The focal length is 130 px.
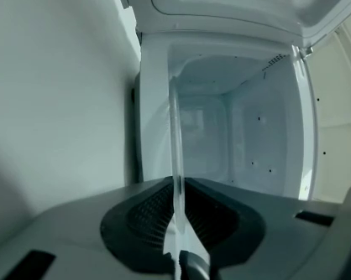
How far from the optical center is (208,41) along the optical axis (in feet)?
0.334

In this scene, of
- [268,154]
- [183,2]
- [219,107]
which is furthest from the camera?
[219,107]

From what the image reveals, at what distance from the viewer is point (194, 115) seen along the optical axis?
0.375 meters

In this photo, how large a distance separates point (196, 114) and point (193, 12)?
1.020 feet

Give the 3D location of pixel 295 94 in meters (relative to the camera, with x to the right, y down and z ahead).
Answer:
(0.167, -0.055, 0.126)

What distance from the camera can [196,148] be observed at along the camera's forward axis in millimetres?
391

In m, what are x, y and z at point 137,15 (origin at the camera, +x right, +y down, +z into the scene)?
(-0.032, -0.098, 0.069)

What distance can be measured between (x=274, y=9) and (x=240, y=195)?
16.0 centimetres

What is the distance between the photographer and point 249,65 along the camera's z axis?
0.168 metres

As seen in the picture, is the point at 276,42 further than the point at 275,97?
No

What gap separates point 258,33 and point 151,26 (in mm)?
114

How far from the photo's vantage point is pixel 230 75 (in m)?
0.221

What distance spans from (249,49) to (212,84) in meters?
0.182

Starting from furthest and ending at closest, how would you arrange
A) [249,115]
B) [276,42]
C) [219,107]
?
[219,107] → [249,115] → [276,42]

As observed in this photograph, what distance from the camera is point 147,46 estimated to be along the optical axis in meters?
0.103

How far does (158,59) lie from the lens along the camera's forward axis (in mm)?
107

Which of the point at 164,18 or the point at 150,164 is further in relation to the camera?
the point at 150,164

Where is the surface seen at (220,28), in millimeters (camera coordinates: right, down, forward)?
(43, -104, 85)

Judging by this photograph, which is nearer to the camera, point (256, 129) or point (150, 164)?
point (150, 164)

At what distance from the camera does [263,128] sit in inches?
9.20

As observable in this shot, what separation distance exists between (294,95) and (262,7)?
0.128 metres

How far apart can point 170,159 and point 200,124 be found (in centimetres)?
27.2

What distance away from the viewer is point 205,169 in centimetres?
39.9
